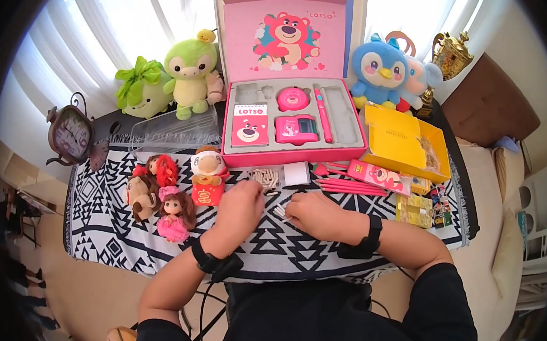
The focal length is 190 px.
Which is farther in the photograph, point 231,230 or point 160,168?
point 160,168

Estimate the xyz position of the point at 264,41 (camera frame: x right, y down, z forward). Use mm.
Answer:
(-27, -333, 413)

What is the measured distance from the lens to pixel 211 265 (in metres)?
0.301

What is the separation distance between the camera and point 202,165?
37.9 centimetres

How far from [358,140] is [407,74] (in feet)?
0.850

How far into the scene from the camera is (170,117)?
515mm

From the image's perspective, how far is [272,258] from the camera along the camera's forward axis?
365mm

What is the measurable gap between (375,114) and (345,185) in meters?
0.204

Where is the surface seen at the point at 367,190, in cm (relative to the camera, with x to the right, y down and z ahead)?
(22.3, 4.7, 41.4)

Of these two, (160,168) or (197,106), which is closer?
(160,168)

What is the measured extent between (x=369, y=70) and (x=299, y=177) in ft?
1.070

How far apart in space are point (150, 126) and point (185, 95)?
0.532 feet

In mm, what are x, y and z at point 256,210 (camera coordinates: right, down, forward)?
(-32, 74, 345)

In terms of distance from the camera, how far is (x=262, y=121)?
1.430 feet

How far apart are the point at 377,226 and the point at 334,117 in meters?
0.278

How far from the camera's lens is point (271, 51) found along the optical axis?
43.0 centimetres

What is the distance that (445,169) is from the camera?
37.8cm

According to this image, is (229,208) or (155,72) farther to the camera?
(155,72)

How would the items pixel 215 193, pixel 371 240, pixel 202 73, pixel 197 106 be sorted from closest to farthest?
1. pixel 371 240
2. pixel 215 193
3. pixel 202 73
4. pixel 197 106

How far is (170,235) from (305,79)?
0.506 meters

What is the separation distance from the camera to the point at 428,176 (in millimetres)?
370

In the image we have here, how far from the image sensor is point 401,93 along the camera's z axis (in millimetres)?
433

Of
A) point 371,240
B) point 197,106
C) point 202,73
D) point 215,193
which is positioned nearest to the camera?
point 371,240
